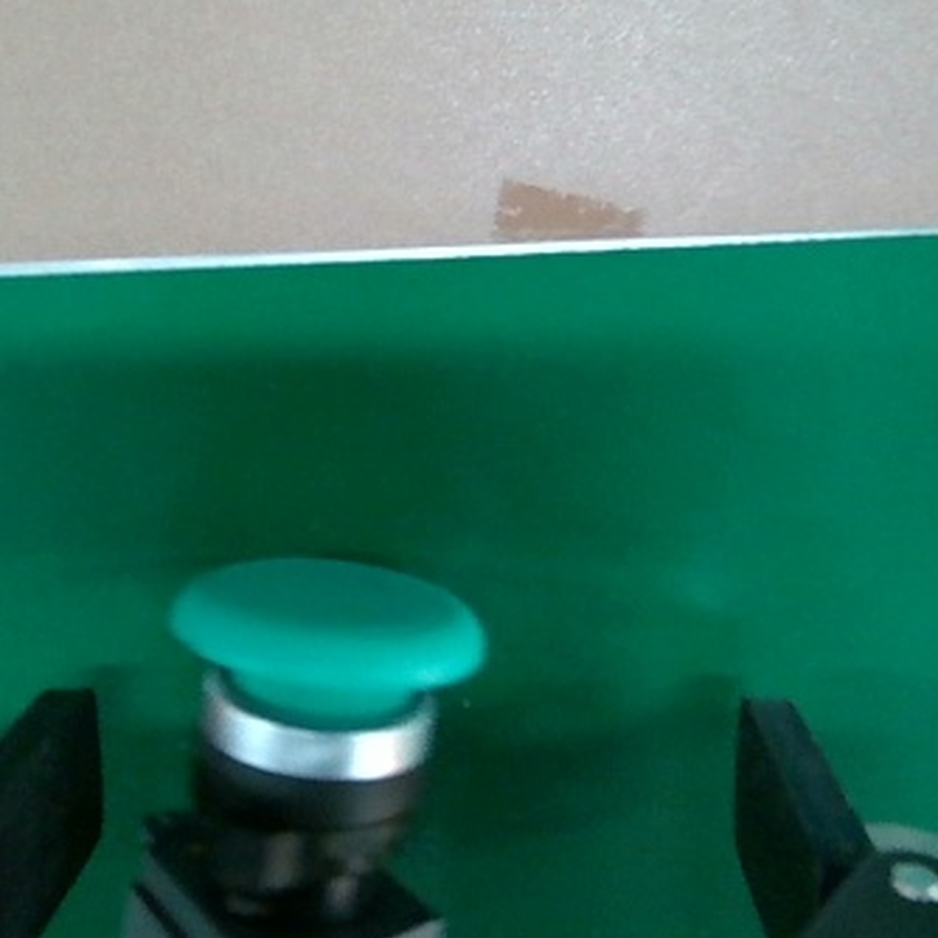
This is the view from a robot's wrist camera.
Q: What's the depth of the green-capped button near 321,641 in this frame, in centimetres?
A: It's 13.7 cm away.
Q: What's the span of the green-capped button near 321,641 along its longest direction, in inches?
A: Approximately 1.5 in.
